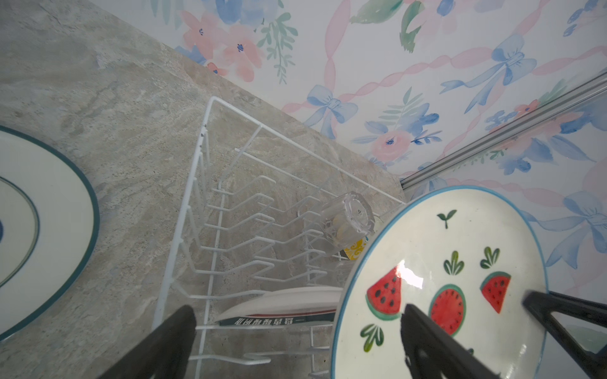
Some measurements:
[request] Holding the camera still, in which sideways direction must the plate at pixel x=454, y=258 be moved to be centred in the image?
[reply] left
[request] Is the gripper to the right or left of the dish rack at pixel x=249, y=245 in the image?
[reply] right
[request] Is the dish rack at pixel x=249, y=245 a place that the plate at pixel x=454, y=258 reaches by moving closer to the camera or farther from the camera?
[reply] farther
